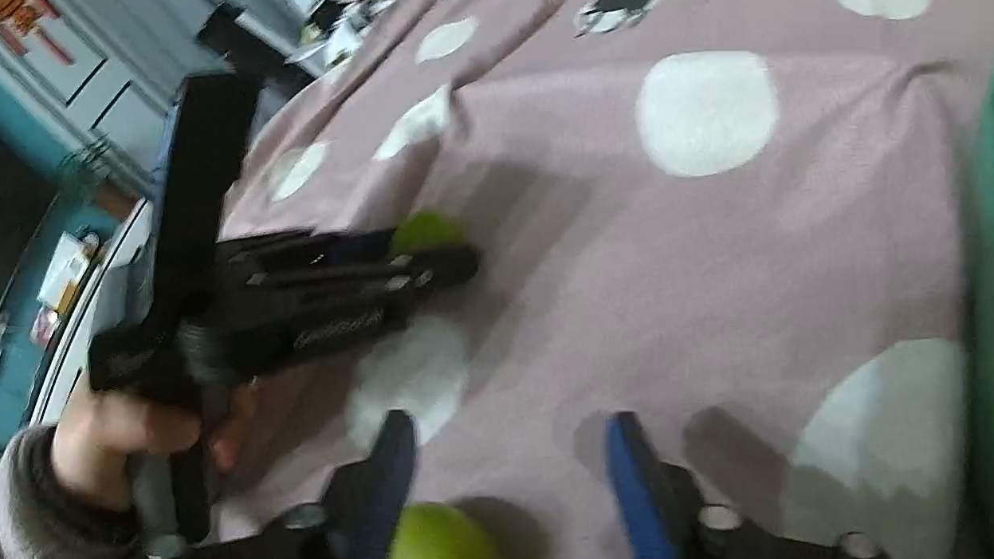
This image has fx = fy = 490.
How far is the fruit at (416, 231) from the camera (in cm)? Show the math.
Actual span ≈ 3.3 cm
Edges: (393, 235), (457, 226)
Span in the image = √((457 − 393)² + (235 − 226)²) = 65 px
Distance from the camera = focal length × actual span ÷ span in the image = 490 × 3.3 ÷ 65 = 24.9 cm
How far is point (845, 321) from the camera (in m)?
0.127
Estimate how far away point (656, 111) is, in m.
0.222
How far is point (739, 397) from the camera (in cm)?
14.2
